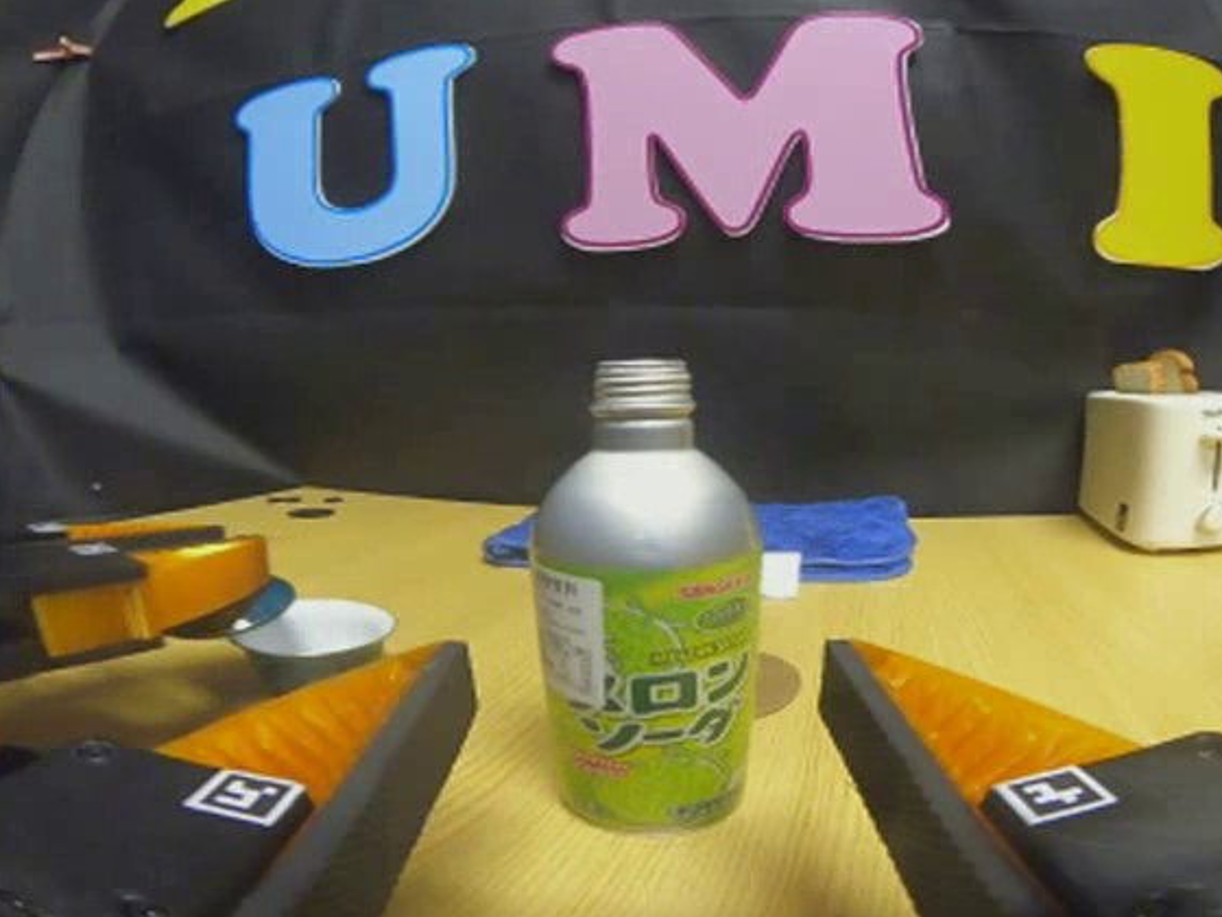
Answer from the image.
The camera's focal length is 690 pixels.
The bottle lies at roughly 0.170 m from the camera.
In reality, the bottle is 0.059 m wide.
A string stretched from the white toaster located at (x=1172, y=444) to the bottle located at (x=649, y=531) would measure 0.475 m.
